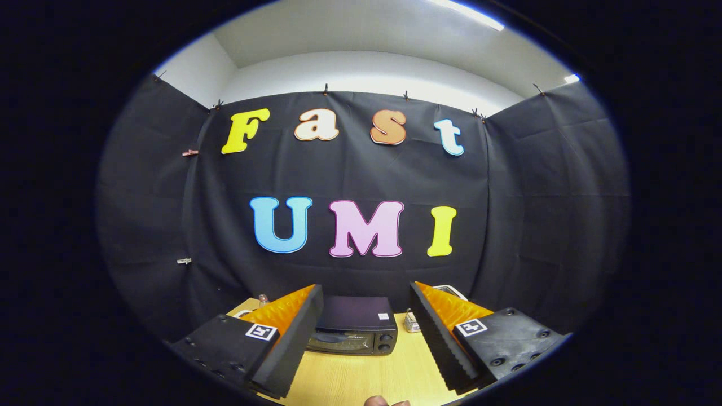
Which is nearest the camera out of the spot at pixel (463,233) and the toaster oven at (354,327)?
The toaster oven at (354,327) is nearer.
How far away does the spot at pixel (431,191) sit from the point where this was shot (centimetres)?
Roughly 90.5 centimetres.
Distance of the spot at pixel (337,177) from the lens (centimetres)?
84.6 centimetres or so.
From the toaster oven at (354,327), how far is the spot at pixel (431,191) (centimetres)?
About 78.2 centimetres, straight-line.
